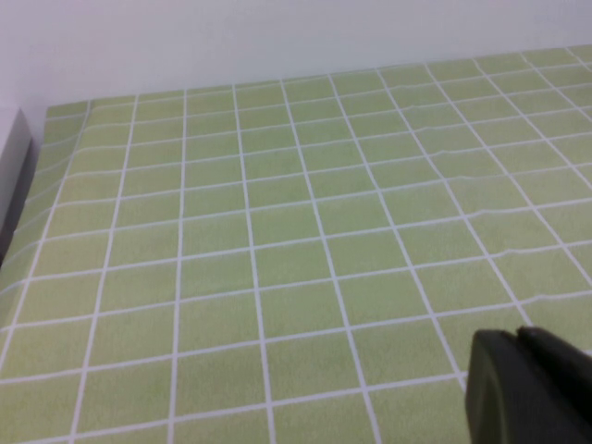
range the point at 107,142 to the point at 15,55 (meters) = 0.136
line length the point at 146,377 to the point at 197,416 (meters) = 0.039
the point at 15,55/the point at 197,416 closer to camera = point at 197,416
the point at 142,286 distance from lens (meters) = 0.359
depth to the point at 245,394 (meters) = 0.290
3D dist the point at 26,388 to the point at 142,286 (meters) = 0.088
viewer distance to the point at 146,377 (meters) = 0.302
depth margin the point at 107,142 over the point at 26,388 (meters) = 0.203
